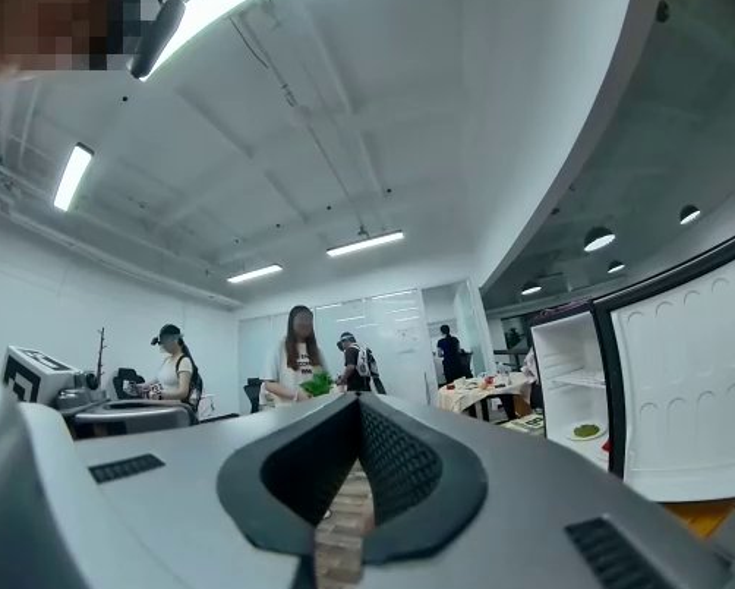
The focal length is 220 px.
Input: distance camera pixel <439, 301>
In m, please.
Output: About 4.310 m.
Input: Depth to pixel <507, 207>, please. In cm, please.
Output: About 213.0 cm.
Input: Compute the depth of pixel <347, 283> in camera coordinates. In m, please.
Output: About 4.441 m.
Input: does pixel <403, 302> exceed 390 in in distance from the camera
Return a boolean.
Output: False
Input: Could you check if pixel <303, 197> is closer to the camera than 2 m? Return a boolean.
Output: False
